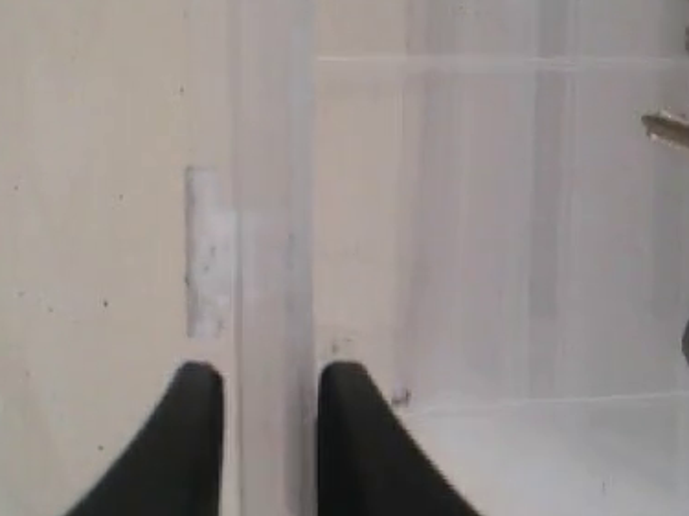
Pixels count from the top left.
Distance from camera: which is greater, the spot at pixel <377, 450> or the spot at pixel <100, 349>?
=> My answer is the spot at pixel <100, 349>.
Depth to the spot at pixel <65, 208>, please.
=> About 0.292 metres.
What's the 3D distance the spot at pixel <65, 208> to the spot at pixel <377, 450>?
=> It comes to 0.222 metres.
